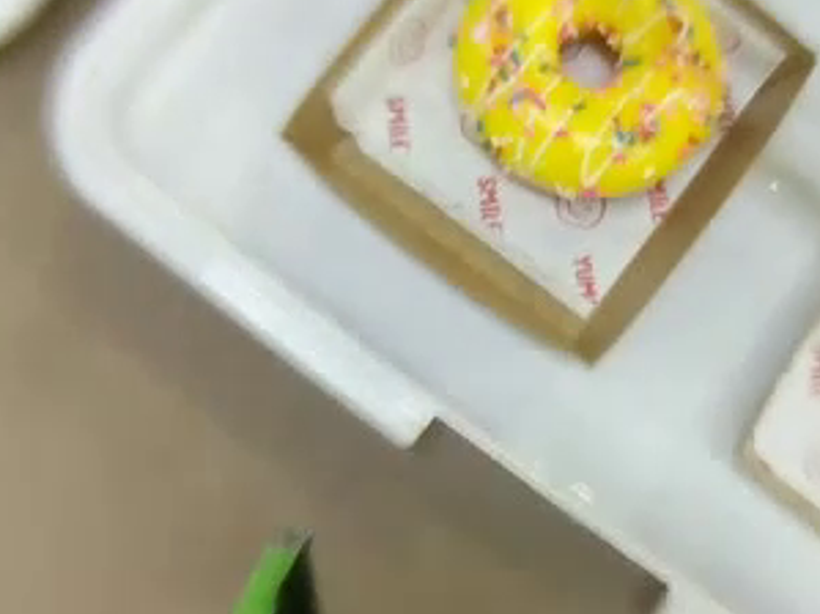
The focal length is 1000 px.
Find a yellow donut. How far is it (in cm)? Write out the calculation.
Position in the image: (555, 132)
Edge pixels: (457, 76), (722, 64)
Size in the image = √((722 − 457)² + (76 − 64)²) = 265 px
True size ≈ 9.2 cm
Distance = focal length × true size ÷ size in the image = 1000 × 9.2 ÷ 265 = 34.7 cm
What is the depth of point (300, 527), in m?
0.330
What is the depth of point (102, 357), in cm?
33.0
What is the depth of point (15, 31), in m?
0.341
